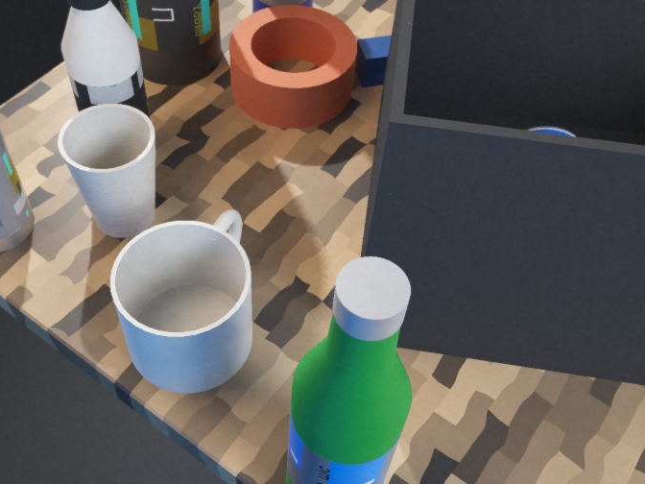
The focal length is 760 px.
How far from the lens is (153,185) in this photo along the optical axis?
0.572 meters

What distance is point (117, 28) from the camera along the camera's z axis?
0.529 meters

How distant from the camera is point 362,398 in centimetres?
34.2

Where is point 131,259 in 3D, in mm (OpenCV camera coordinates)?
(-128, 12, 503)

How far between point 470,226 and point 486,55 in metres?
0.267

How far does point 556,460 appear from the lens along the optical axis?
0.507 meters

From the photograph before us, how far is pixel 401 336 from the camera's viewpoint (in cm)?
53.7

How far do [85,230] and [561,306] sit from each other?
36.1cm

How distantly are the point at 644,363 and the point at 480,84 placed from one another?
10.96 inches

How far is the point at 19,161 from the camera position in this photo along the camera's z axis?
0.635m

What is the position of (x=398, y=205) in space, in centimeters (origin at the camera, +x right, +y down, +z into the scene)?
(4.3, -2.1, 42.5)

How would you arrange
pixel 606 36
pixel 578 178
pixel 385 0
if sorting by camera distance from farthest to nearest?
pixel 385 0
pixel 606 36
pixel 578 178

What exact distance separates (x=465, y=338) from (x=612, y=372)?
106 millimetres

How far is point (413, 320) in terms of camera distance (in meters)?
0.518

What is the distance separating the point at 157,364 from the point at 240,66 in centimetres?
28.4

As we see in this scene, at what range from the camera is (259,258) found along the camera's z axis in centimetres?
59.0

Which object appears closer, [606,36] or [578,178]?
[578,178]

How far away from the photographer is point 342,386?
1.115 feet

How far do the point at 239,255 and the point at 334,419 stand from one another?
177 mm

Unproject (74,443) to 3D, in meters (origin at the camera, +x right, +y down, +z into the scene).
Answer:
(-0.442, 0.359, 1.329)

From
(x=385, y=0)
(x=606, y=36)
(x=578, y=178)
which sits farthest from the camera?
(x=385, y=0)
